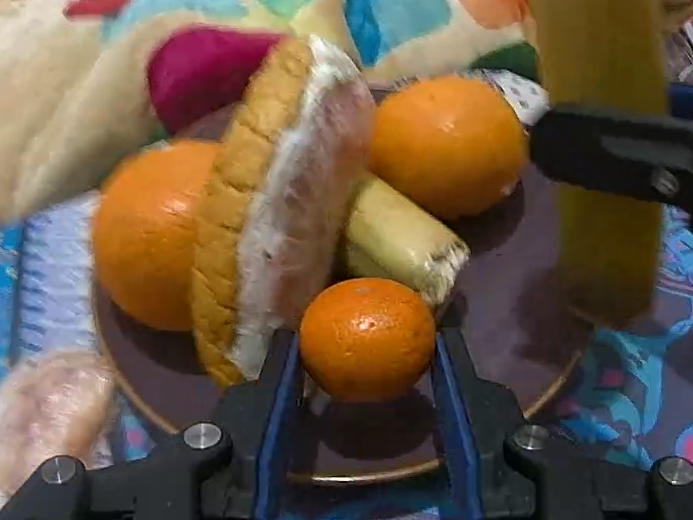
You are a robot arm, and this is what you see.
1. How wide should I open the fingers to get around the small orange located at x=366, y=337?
3.2 cm.
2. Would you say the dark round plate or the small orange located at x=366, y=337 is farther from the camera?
The dark round plate.
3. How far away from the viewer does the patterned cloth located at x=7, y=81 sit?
35.3 cm.
